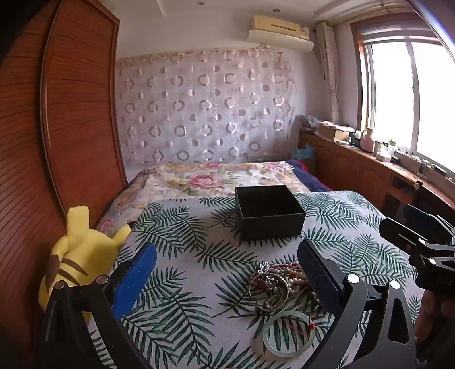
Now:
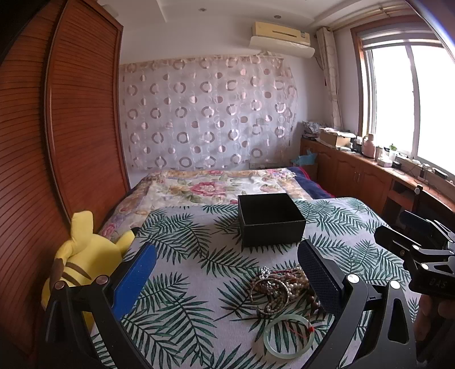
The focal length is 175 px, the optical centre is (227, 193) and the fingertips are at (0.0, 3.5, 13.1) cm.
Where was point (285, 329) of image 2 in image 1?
[284, 326]
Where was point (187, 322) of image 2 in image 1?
[183, 318]
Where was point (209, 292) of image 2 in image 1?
[206, 287]
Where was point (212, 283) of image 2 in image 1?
[209, 278]
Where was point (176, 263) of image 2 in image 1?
[172, 257]
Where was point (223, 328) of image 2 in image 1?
[220, 326]
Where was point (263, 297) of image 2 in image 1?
[262, 292]
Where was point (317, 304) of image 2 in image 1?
[318, 301]
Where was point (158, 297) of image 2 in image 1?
[154, 293]
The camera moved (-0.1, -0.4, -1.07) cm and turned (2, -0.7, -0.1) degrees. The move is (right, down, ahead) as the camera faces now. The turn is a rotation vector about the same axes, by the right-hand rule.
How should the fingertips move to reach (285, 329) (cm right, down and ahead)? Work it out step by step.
Same point in image 1: (284, 326)
Lens distortion: too large to triangulate
Depth ≈ 17.7 cm
Right of the camera ≈ 7.9 cm
Down from the camera ≈ 18.8 cm
From the fingertips = (right, down, depth) − fingertips = (7.9, 18.8, 17.7) − (0.0, 3.5, 13.1) = (7.9, 15.3, 4.6) cm
Is that point where the fingertips would close? no
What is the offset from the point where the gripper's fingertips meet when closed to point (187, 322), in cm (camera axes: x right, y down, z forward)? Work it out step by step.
Same point in image 1: (183, 318)
Lens distortion: too large to triangulate
Depth ≈ 19.5 cm
Right of the camera ≈ -5.7 cm
Down from the camera ≈ 18.4 cm
From the fingertips = (right, down, depth) − fingertips = (-5.7, 18.4, 19.5) − (0.0, 3.5, 13.1) = (-5.7, 14.9, 6.4) cm
Is that point where the fingertips would close? no
